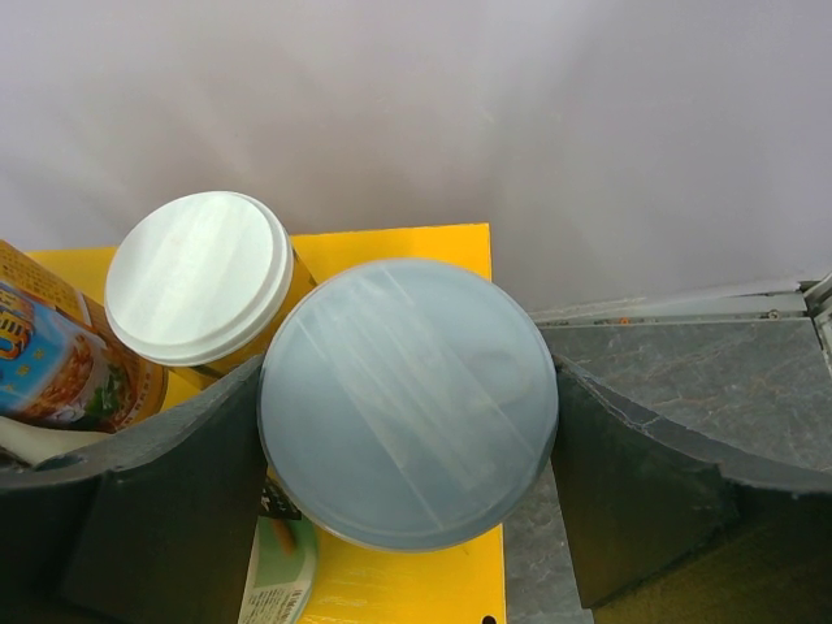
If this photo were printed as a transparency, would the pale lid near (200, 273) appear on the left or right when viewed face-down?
Right.

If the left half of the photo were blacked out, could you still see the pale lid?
No.

